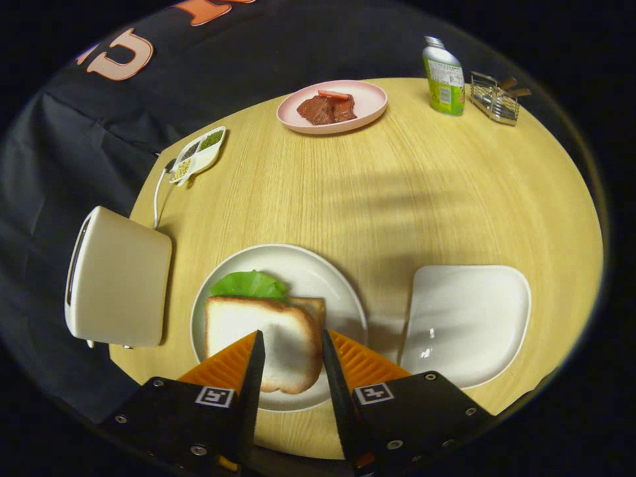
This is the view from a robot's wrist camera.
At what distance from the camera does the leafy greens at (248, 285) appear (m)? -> Estimated at 0.224 m.
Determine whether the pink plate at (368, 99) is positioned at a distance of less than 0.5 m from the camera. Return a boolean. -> True
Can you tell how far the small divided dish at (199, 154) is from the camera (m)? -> About 0.405 m.
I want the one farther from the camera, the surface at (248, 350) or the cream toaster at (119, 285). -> The cream toaster at (119, 285) is further away.
